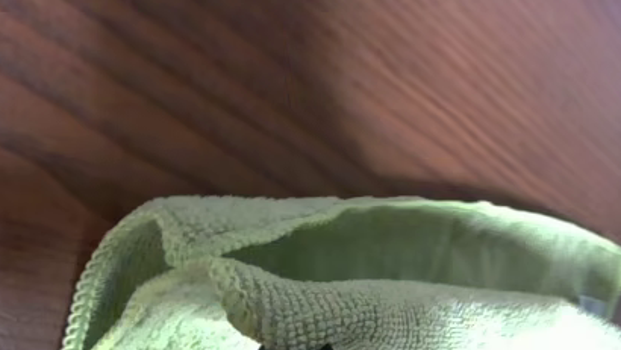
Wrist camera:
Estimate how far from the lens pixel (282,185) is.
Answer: around 16.3 cm
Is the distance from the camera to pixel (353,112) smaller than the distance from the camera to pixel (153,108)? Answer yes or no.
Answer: no
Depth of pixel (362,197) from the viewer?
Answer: around 18.5 cm
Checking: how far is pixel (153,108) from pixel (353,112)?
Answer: around 7.4 cm
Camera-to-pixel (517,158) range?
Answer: around 24.7 cm
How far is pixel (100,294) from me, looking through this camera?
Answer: around 12.7 cm
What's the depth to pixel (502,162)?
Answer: around 23.9 cm
